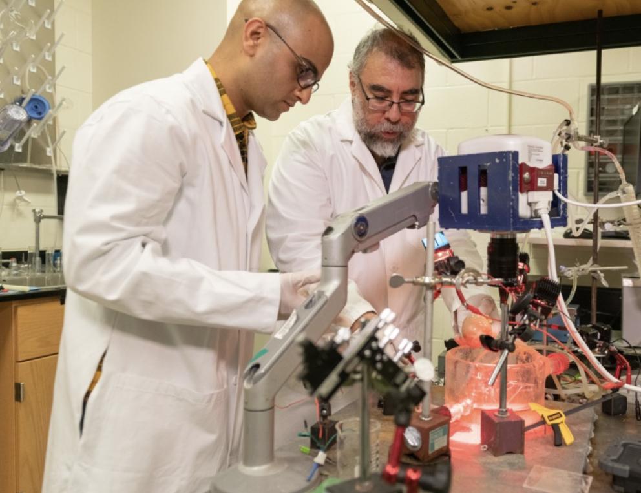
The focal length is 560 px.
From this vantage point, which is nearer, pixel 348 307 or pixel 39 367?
pixel 348 307

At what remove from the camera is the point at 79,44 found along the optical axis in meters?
3.20

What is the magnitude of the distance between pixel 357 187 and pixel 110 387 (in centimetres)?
97

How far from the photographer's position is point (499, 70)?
106 inches

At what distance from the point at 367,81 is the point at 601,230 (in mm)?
1139

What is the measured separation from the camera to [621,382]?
1.07m

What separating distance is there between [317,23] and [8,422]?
196cm

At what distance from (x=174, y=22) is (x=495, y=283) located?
2617mm

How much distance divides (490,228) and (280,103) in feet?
1.89

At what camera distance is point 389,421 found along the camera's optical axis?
990 millimetres

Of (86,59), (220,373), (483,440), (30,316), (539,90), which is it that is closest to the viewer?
(483,440)

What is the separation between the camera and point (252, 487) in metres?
0.72

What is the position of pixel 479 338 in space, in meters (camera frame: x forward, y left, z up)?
(1.01, -0.28, -0.16)

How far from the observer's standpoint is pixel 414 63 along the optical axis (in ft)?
5.14

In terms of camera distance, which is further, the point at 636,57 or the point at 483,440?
the point at 636,57

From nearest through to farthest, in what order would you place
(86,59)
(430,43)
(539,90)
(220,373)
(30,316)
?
1. (220,373)
2. (430,43)
3. (30,316)
4. (539,90)
5. (86,59)

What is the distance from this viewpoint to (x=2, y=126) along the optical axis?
268cm

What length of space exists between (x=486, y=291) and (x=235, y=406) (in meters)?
0.65

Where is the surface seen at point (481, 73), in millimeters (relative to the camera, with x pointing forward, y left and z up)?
(2717, -777, 835)

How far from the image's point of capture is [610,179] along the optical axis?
2.51m

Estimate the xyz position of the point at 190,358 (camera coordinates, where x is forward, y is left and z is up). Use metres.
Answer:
(1.04, 0.24, -0.21)

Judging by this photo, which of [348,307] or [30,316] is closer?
[348,307]

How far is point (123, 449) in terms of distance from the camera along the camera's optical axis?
994mm
